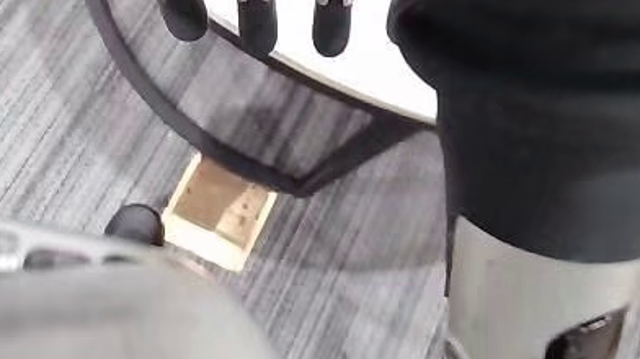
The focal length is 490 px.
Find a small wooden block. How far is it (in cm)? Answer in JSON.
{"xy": [219, 208], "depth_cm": 61.0}
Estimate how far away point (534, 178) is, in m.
0.067
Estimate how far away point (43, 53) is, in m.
0.596
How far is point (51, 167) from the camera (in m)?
0.578
